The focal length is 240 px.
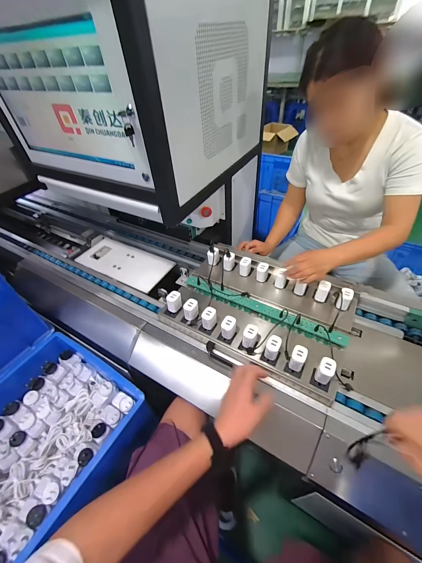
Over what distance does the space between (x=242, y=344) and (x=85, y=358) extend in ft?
1.77

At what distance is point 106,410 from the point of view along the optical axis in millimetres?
683

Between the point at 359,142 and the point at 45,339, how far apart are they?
110.9cm

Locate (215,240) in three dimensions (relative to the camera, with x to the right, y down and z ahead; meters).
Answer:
(0.021, -0.179, 1.053)

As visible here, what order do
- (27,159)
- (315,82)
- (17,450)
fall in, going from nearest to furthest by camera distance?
(315,82)
(17,450)
(27,159)

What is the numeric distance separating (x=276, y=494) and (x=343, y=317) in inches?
28.70

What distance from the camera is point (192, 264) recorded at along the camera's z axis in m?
0.92

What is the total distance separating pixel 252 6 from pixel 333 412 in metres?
1.08

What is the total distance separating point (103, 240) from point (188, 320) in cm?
65.1

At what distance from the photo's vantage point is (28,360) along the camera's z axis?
2.455 ft

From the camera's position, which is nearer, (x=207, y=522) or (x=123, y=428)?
(x=207, y=522)

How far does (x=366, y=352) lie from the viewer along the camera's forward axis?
0.73m

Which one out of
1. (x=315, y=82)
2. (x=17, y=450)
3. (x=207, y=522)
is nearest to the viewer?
(x=207, y=522)

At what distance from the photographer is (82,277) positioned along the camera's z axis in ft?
2.93

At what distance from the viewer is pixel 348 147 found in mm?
686

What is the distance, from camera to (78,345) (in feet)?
2.60

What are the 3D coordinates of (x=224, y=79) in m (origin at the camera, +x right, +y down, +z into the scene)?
(0.035, -0.539, 0.647)

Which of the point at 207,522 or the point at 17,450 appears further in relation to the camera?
the point at 17,450

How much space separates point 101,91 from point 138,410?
2.486 ft

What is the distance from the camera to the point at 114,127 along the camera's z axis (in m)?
0.57

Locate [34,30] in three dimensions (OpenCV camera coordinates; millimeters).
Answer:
(-369, -524, 507)

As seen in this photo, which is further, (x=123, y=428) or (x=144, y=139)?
(x=123, y=428)

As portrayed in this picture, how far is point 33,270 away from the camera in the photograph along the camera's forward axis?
92.9 cm
